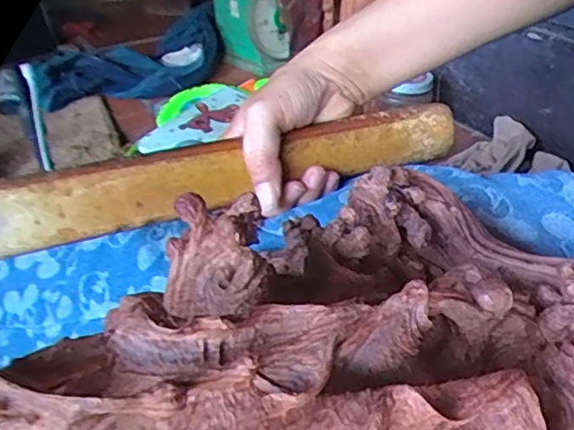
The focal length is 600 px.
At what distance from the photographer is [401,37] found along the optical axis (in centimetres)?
37.0

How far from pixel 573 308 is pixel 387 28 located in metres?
0.219

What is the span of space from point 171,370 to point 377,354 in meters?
0.063

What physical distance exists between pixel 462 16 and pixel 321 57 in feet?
0.291

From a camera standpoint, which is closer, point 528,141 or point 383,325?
point 383,325

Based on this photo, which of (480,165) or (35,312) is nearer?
(35,312)

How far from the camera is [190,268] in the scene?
18.5 cm

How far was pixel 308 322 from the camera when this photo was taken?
15.3 centimetres

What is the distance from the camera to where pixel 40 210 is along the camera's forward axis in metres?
0.323

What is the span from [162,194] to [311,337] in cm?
21.3

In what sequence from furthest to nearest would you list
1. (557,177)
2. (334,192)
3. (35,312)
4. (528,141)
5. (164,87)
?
(164,87) → (528,141) → (35,312) → (334,192) → (557,177)

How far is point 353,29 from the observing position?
37.4 centimetres

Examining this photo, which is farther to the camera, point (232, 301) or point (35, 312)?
point (35, 312)

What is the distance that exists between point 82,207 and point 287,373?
0.221 metres

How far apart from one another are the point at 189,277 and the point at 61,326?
0.995ft

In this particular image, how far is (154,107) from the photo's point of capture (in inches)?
34.26

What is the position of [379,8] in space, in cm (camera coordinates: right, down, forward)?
(5.8, -13.0, 37.2)

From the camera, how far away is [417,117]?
0.401m

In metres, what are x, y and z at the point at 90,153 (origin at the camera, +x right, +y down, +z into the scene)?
(-0.244, -0.076, 0.752)

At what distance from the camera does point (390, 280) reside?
0.234 meters

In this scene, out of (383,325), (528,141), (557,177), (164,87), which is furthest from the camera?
(164,87)

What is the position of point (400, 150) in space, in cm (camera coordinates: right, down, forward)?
(7.7, -4.4, 40.0)

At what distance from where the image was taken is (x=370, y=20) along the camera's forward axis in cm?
37.3
